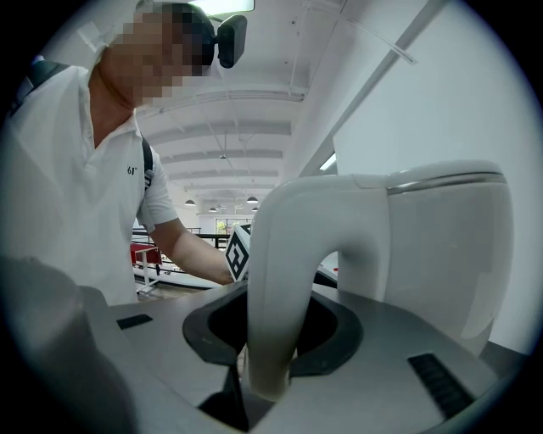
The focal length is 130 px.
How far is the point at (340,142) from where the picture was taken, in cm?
Approximately 108.7 centimeters
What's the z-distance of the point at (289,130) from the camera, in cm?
Approximately 320.6 centimeters
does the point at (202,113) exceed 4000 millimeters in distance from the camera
No
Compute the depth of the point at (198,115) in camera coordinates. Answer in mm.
Approximately 2445 millimeters
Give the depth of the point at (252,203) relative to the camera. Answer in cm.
Approximately 648.5 centimeters
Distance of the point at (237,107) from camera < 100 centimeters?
No
